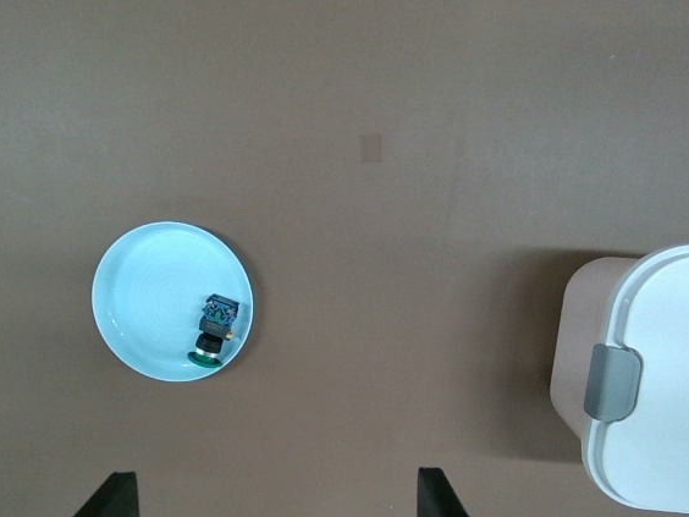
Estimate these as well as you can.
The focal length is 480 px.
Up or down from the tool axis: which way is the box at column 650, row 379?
Down.
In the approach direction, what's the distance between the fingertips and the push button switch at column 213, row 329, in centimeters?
35.9cm.
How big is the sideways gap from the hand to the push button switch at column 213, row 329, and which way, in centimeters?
Left 9.8cm.
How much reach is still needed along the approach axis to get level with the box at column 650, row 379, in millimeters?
226mm.
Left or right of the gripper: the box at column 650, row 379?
Right.
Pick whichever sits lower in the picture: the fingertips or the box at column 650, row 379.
The fingertips.
